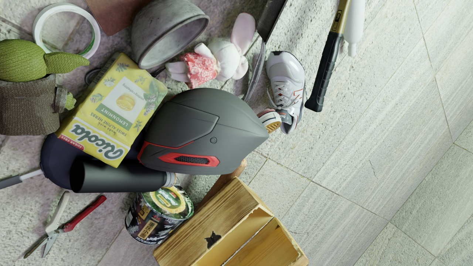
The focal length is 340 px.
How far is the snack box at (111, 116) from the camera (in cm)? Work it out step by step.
Opposite edges: (145, 70), (84, 152)
Real size across the view ~ 18.1 cm
Size in the image = sqrt((145 - 84)**2 + (152 - 70)**2) = 102 px
Depth = focal length * real size / size in the image = 340 * 18.1 / 102 = 60.3 cm
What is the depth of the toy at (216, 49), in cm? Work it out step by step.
Opposite edges: (170, 77), (255, 20)
Real size across the view ~ 20.5 cm
Size in the image = sqrt((255 - 170)**2 + (77 - 20)**2) = 102 px
Depth = focal length * real size / size in the image = 340 * 20.5 / 102 = 68.3 cm
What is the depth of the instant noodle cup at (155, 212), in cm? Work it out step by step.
Opposite edges: (129, 233), (182, 187)
Real size across the view ~ 16.3 cm
Size in the image = sqrt((182 - 129)**2 + (233 - 187)**2) = 70 px
Depth = focal length * real size / size in the image = 340 * 16.3 / 70 = 79.2 cm
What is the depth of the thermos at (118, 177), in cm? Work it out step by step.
Opposite edges: (70, 175), (175, 175)
Real size across the view ~ 21.6 cm
Size in the image = 175 - 70 = 105 px
Depth = focal length * real size / size in the image = 340 * 21.6 / 105 = 69.9 cm
